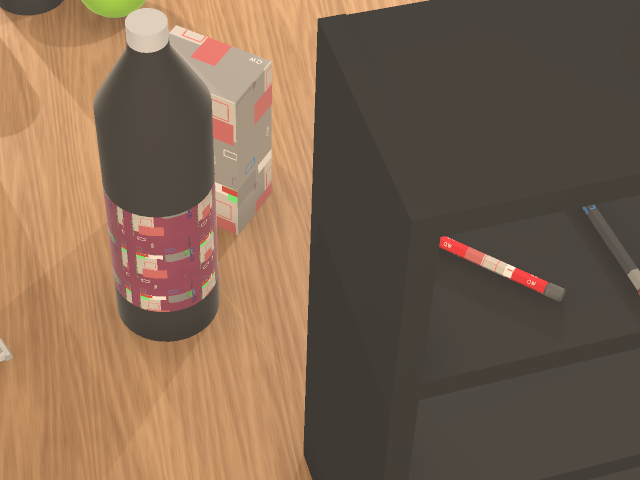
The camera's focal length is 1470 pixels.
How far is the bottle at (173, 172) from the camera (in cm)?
111.6
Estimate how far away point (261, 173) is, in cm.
131.2
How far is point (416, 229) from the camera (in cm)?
73.7
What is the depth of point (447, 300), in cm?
88.4
